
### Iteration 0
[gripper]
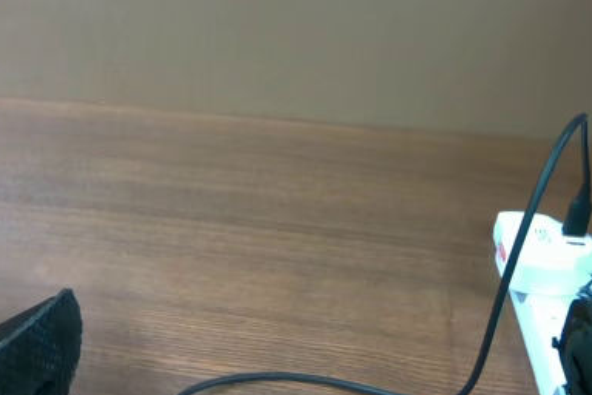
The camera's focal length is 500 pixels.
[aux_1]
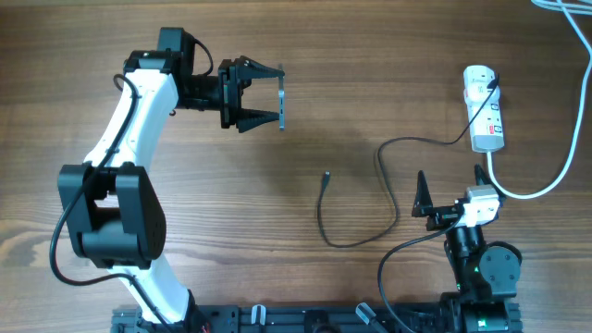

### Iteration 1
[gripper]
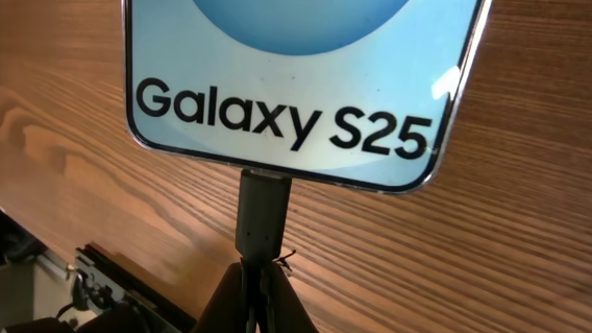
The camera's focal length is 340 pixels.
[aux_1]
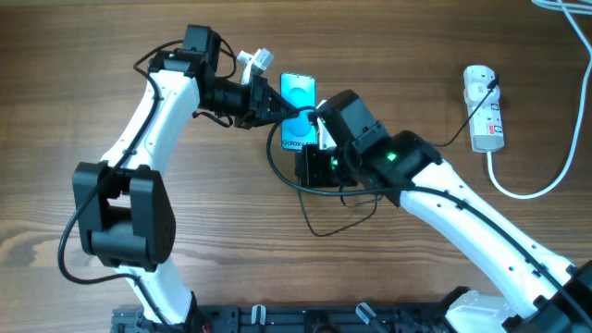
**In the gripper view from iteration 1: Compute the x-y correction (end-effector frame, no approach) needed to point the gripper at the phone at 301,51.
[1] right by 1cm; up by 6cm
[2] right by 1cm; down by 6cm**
1

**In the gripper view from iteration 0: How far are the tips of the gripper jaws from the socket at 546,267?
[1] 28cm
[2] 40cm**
1

